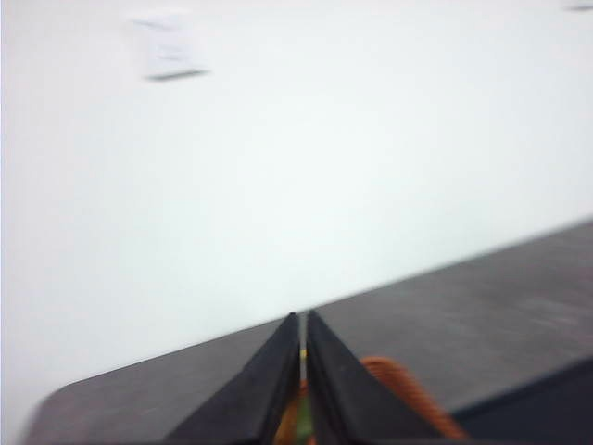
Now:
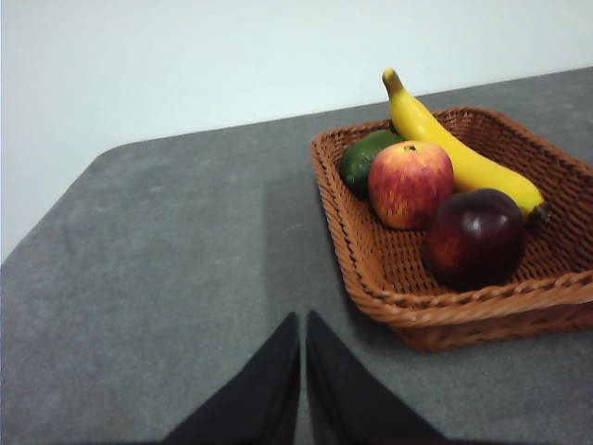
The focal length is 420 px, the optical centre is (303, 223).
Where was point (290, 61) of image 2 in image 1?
[219, 292]
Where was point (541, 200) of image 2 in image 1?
out of view
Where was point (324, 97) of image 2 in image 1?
[252, 315]
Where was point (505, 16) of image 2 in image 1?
[388, 235]
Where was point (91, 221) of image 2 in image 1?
out of view
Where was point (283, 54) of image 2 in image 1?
[212, 287]
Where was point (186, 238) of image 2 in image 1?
out of view
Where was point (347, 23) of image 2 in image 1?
[266, 257]
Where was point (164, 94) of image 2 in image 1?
[101, 337]
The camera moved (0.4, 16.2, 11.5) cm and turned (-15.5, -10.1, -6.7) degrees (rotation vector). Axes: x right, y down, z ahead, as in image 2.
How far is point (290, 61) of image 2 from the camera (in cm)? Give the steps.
Same point in image 1: (219, 292)
Lens distortion: small
Corrected for the turn = (219, 292) rotated by (15.5, 10.1, 6.7) degrees = (294, 172)
Disparity in y = 172 − 61 = 111 px
Pixels from centre = 172 − 223 = -51 px
Depth = (focal length × move down − pixels from centre × move ahead) / disparity = (420 × 16.2 − (-51) × 11.5) / 111 = (6804 − (-586.5)) / 111 = 7390.5 / 111 = 66.6 cm
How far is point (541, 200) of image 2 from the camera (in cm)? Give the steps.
Same point in image 1: out of view, so can't triangulate
Depth ≈ 31.4 cm
